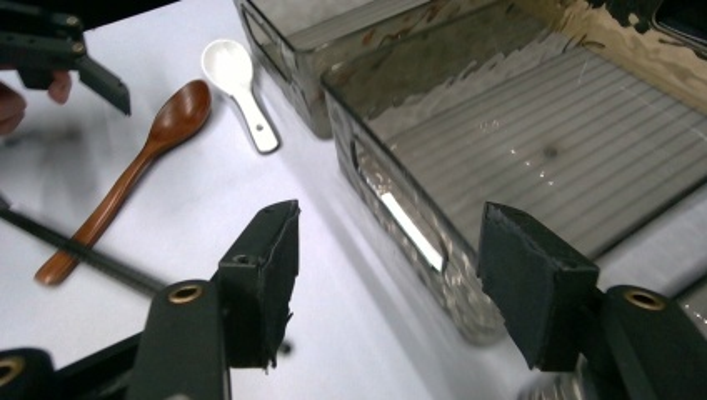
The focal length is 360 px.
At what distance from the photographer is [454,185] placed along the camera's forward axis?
0.24 meters

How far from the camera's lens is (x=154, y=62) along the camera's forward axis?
36.2 cm

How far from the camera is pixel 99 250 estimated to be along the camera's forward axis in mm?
240

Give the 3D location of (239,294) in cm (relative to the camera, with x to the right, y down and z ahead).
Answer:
(-2.2, 1.8, 6.9)

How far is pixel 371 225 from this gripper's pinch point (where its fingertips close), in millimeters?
118

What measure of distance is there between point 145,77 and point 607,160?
0.40 meters

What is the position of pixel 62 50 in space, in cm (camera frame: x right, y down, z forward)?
(-18.8, -9.7, 23.3)

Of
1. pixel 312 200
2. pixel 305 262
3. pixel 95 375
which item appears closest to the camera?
pixel 95 375

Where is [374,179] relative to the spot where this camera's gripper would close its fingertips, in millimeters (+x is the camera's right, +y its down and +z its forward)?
(3, -18, 85)

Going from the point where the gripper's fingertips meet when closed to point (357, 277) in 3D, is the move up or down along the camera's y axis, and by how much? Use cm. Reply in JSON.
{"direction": "down", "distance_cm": 3.9}

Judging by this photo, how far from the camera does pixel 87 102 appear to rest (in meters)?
0.33

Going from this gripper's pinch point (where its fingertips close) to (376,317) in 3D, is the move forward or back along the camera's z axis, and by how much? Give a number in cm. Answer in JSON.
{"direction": "forward", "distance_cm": 8.5}

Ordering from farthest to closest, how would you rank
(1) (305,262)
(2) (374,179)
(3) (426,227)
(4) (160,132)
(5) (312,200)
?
(4) (160,132), (5) (312,200), (1) (305,262), (2) (374,179), (3) (426,227)

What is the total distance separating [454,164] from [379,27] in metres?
0.10

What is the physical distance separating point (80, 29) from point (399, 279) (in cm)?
27.5

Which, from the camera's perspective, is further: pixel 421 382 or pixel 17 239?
pixel 17 239

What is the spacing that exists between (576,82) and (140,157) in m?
0.34

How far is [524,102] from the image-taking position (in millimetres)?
278

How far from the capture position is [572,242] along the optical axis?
0.684ft

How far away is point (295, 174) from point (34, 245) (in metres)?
0.19

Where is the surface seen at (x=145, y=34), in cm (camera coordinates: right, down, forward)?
(-22.8, -18.2, 39.6)

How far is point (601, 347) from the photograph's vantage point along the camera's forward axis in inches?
2.51

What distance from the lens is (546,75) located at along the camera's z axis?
0.29 m

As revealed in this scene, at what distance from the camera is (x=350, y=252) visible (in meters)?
0.22

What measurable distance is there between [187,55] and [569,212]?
36.5 cm

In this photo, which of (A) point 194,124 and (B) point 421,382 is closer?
(B) point 421,382

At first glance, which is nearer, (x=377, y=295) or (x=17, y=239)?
(x=377, y=295)
